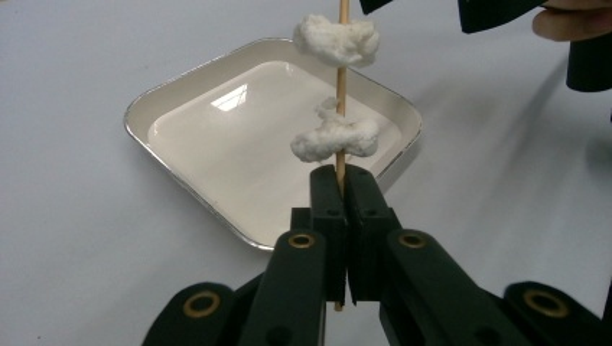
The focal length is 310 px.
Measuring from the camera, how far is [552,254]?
173 mm

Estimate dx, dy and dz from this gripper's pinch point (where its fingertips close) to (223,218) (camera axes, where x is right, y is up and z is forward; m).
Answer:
(-0.049, -0.014, 0.036)

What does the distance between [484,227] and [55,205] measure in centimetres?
23.9

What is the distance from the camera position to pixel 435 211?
0.185 m

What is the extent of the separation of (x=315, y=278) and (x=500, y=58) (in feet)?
1.109

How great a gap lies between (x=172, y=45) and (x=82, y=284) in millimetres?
209

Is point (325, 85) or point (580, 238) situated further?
point (325, 85)

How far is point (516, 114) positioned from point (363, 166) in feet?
0.487

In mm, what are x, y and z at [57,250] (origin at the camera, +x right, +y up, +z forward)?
(-122, -38, 152)

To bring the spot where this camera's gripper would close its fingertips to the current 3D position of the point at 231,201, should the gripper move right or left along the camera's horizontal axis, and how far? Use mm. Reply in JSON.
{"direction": "left", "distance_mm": 51}

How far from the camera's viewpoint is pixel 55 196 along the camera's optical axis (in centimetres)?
17.0

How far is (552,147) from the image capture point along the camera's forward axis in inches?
8.99

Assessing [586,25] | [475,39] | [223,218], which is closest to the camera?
[223,218]

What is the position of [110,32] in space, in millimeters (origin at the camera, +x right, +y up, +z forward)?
(-175, 126, 277)

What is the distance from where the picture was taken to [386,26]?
0.329m

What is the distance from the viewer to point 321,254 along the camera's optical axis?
6.4cm

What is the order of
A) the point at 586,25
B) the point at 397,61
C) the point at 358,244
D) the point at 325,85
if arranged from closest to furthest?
the point at 358,244, the point at 586,25, the point at 325,85, the point at 397,61

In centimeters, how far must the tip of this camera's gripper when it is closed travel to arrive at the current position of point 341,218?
3.9

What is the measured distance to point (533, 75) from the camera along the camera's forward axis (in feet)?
0.948

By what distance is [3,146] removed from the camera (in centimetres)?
18.8

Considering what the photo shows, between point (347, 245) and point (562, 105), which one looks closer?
point (347, 245)

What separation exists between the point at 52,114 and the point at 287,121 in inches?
6.23

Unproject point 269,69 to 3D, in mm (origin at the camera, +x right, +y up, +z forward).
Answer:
(-30, 85, 257)

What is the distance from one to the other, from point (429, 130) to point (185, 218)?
17.7cm

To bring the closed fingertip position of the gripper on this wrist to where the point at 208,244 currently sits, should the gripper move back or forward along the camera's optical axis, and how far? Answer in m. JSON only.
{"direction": "forward", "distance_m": 0.047}

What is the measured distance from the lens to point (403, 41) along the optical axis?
1.026 ft

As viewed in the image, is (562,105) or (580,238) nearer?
(580,238)
